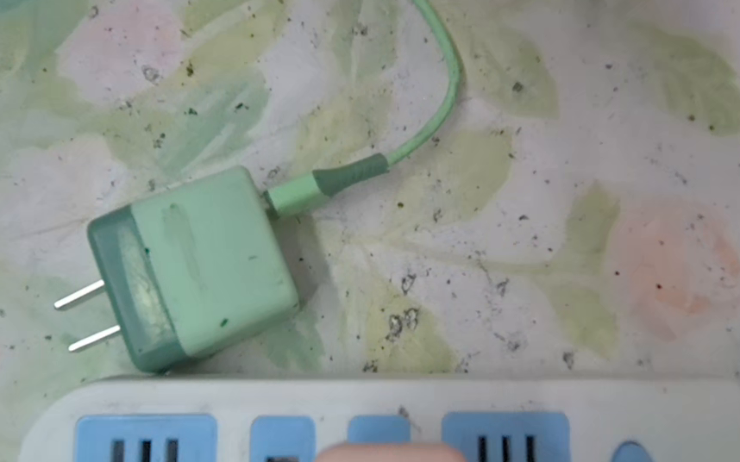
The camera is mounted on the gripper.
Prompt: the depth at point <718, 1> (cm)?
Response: 21.1 centimetres.

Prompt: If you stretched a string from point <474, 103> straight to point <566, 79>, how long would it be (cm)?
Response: 3.4 centimetres.

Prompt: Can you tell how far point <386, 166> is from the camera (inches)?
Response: 7.0 inches.

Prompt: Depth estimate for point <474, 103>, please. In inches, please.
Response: 7.7 inches.

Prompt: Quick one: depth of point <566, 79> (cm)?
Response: 20.0 centimetres.

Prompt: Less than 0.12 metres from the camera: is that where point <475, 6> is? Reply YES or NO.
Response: NO.

